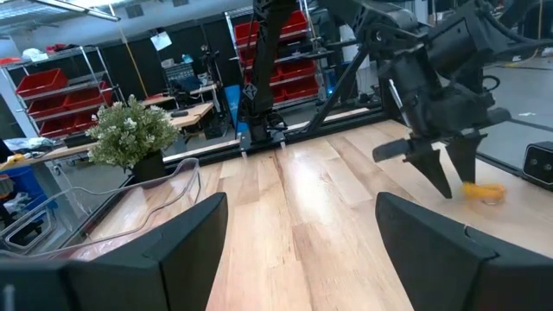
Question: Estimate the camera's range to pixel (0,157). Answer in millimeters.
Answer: Pixel (0,157) sits about 1988 mm away.

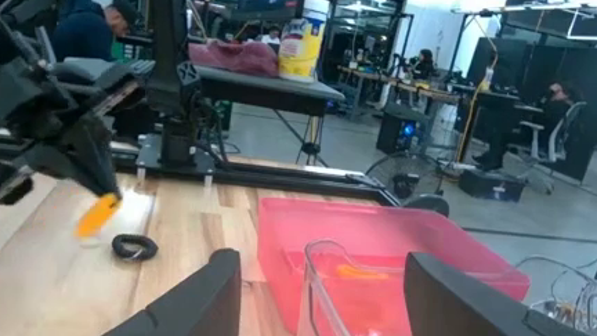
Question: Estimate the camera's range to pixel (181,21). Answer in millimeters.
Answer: Pixel (181,21) sits about 640 mm away.

